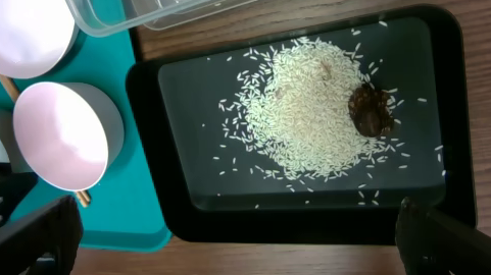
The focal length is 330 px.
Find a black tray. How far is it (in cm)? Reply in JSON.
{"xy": [184, 83], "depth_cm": 33.1}
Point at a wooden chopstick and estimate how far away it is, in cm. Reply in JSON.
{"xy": [7, 83], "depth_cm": 39.8}
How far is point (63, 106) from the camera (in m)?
0.366
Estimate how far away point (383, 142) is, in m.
0.286
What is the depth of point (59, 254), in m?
0.085
